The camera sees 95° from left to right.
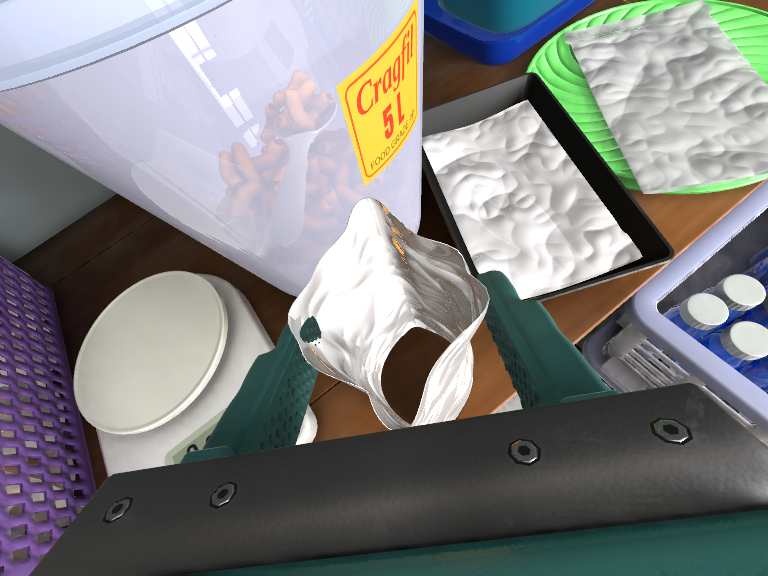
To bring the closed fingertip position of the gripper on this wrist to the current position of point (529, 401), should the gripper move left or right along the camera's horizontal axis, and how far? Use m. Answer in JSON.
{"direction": "right", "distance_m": 0.031}

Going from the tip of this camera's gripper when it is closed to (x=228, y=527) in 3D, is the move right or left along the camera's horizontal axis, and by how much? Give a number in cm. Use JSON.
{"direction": "left", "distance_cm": 3.0}

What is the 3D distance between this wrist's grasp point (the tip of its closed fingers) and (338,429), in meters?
0.133

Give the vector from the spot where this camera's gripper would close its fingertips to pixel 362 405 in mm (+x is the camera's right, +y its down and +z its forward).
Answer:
(-21, 72, 97)

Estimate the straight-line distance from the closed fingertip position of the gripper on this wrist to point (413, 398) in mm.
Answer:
113

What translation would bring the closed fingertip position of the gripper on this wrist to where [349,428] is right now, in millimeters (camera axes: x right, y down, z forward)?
(-29, 86, 92)

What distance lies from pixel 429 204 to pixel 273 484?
27.9 cm

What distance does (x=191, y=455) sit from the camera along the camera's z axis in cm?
8.5

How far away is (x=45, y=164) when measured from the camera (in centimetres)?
35.8

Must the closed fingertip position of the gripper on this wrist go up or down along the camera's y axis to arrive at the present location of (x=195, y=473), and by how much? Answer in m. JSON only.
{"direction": "down", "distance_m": 0.025}

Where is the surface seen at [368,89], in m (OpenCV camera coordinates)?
(-0.006, -0.077, 0.137)

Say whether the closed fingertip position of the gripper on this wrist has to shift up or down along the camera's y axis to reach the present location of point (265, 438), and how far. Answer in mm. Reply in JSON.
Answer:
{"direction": "down", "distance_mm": 30}

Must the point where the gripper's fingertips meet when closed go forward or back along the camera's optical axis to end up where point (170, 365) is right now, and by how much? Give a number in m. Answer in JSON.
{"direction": "forward", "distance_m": 0.102}

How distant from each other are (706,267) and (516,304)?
55.2cm

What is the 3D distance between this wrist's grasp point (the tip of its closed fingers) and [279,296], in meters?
0.178

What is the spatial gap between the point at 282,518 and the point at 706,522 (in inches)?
2.17

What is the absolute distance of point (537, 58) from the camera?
13.66 inches

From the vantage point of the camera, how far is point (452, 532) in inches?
1.83

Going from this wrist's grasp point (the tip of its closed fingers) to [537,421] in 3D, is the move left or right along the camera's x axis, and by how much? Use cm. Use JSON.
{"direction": "right", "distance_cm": 2.0}

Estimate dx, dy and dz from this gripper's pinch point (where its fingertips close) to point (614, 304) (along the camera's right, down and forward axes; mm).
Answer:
(152, 1, 90)
